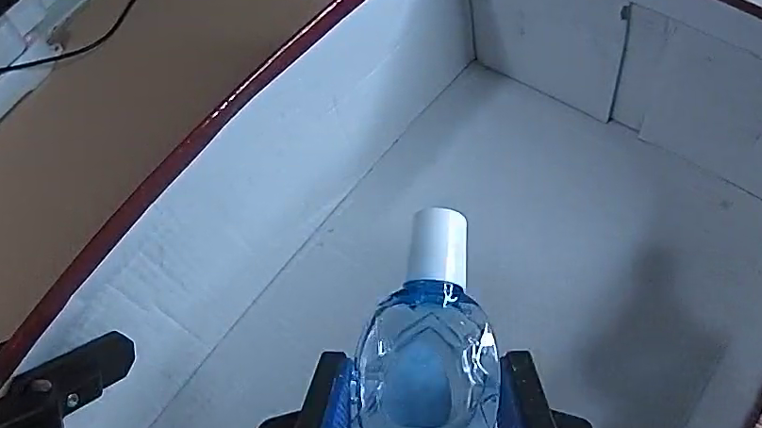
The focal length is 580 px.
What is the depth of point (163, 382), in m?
0.224
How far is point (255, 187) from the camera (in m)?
0.217
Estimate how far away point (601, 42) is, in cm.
24.3
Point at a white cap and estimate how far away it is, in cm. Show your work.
Position in the image: (438, 233)
Edge pixels: (436, 279), (444, 207)
Size in pixels = sqrt((444 - 436)^2 + (279 - 207)^2) = 72 px
True size ≈ 1.7 cm
Depth = focal length * true size / size in pixels = 580 * 1.7 / 72 = 13.7 cm
